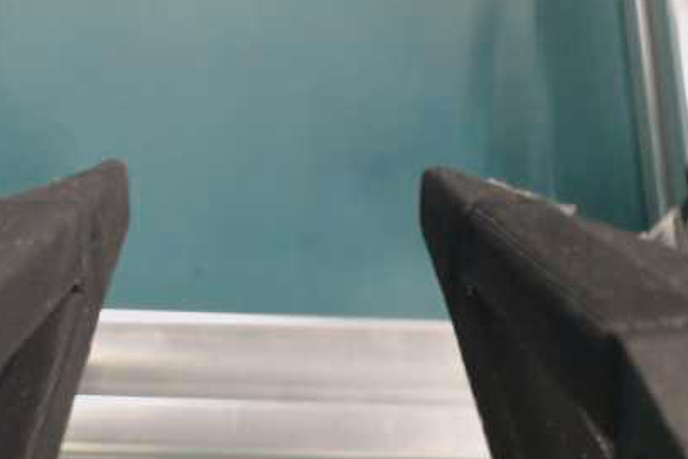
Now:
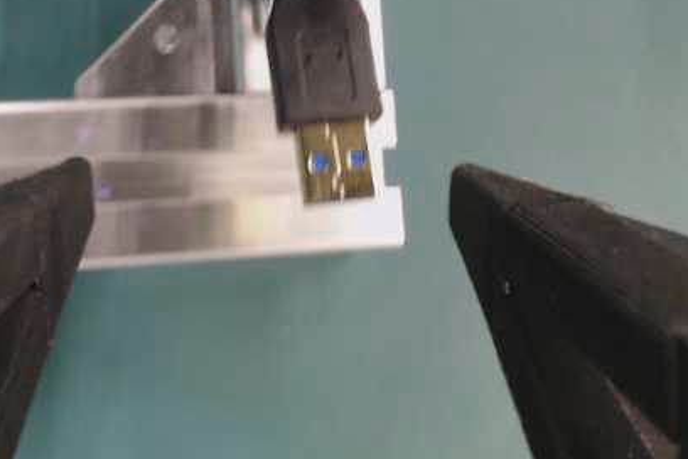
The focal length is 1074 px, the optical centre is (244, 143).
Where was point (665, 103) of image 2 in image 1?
out of view
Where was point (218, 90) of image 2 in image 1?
hidden
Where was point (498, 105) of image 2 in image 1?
out of view
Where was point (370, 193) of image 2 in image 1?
out of view
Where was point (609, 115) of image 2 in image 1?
out of view
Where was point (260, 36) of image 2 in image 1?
out of view
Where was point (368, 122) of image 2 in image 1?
out of view
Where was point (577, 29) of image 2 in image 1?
out of view
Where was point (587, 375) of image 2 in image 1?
on the gripper
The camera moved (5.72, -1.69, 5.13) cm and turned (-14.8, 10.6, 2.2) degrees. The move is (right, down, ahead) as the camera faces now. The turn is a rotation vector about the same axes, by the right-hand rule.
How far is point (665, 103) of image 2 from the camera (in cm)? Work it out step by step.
In image 1: out of view, so can't triangulate
Depth ~ 24.9 cm
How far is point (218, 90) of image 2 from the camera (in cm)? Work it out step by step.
In image 1: hidden, so can't triangulate
Depth ~ 20.1 cm
